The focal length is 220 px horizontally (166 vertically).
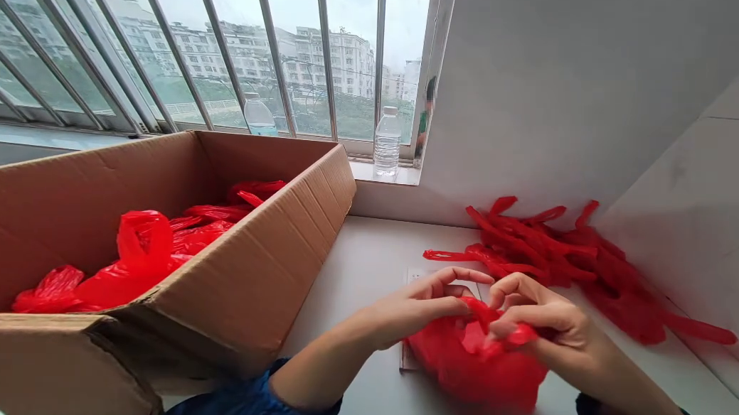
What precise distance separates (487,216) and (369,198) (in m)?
0.333

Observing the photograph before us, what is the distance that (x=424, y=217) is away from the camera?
0.627m

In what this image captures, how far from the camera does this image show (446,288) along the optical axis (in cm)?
24.4

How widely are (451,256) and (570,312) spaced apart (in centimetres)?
32.1

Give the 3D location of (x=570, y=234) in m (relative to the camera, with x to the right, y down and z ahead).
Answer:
(0.544, 0.102, 0.526)

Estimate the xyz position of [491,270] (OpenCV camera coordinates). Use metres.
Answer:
(0.240, 0.166, 0.415)

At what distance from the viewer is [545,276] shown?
1.390 feet

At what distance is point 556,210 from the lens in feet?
1.725

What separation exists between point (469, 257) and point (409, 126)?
1.839 feet

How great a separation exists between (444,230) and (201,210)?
1.830 feet

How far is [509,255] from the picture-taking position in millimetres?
496

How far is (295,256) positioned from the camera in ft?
0.967

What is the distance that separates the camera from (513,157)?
0.542m

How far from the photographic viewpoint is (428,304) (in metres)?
0.201

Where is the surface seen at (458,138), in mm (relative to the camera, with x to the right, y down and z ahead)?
(237, -249, 563)

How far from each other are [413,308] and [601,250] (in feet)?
1.779

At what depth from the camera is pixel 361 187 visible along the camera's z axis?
624 mm
